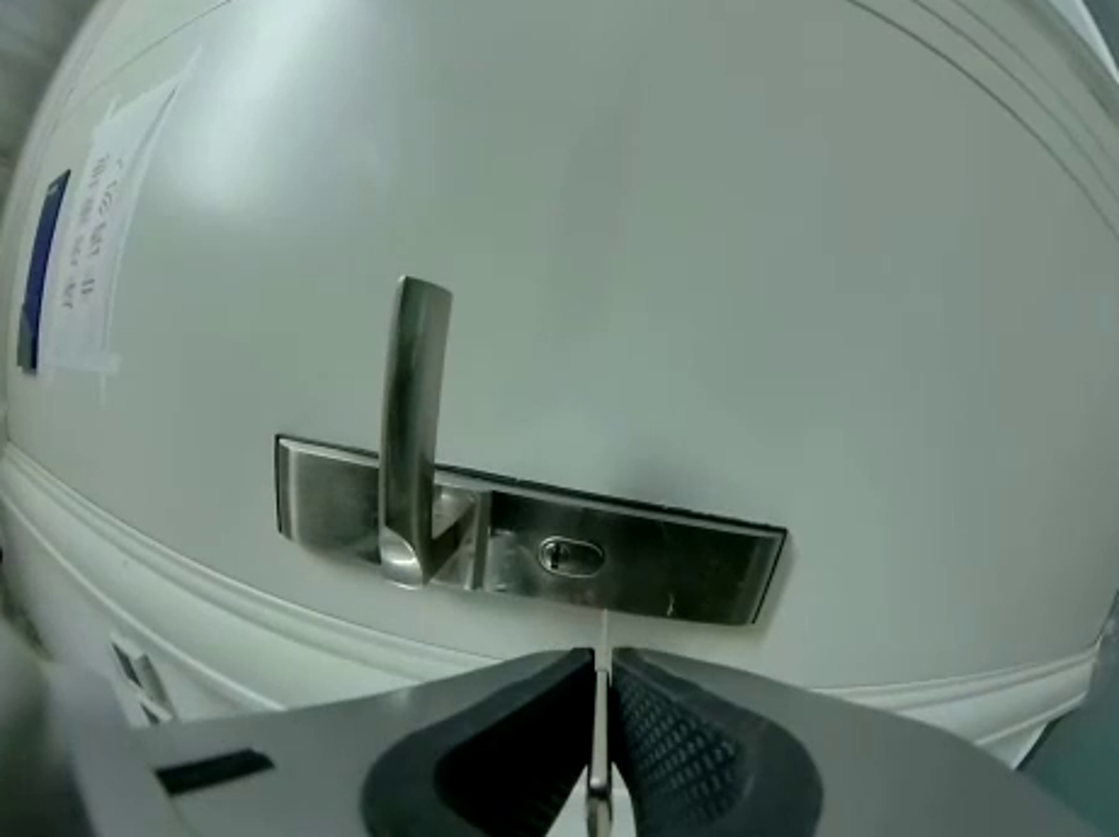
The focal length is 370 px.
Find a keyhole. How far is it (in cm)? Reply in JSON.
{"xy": [566, 559], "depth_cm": 20.4}
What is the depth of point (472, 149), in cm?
15.9
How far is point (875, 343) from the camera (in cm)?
19.0
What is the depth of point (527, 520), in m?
0.197
